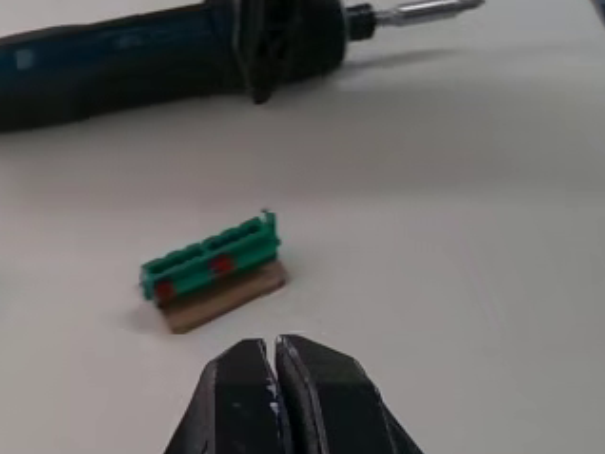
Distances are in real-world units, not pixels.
Q: Any idea how far pixel <12, 329> is from pixel <322, 50>?
A: 16.8 cm
Q: Any idea how far pixel <255, 316> is from pixel <261, 65>?
A: 10.5 cm
Q: Any idea how far pixel <158, 301> is from pixel <179, 88>?
A: 11.6 cm
